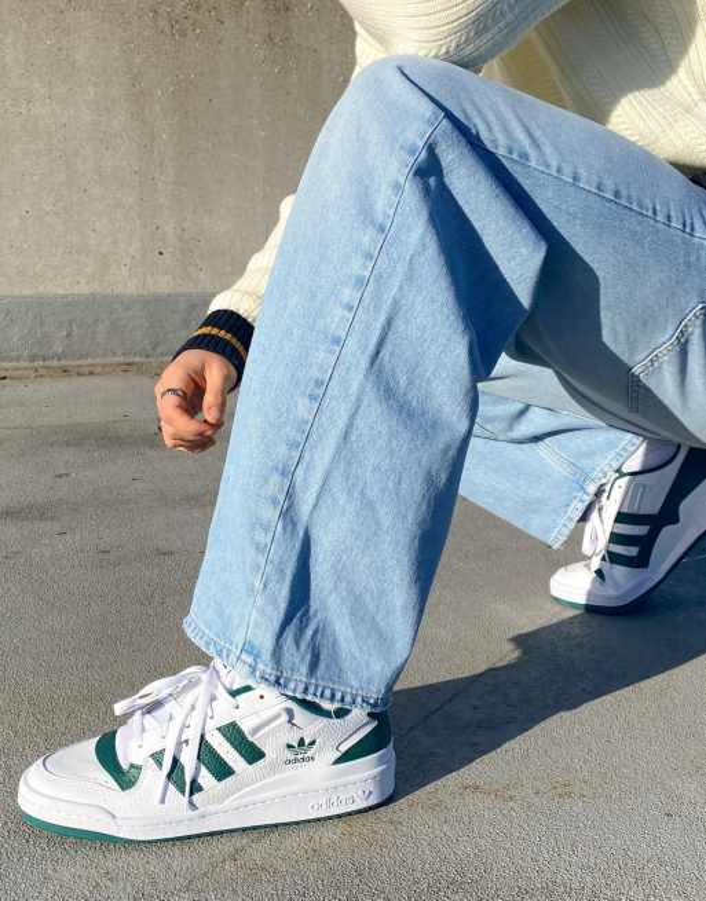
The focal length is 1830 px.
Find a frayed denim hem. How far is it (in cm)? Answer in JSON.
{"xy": [280, 677], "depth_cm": 143.4}
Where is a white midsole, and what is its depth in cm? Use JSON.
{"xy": [238, 808], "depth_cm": 147.5}
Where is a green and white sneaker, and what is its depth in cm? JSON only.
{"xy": [211, 764], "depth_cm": 148.0}
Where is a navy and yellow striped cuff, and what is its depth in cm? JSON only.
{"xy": [223, 337], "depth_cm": 158.8}
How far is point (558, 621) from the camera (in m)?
1.95
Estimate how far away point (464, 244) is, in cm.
142.7
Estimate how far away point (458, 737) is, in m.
1.64
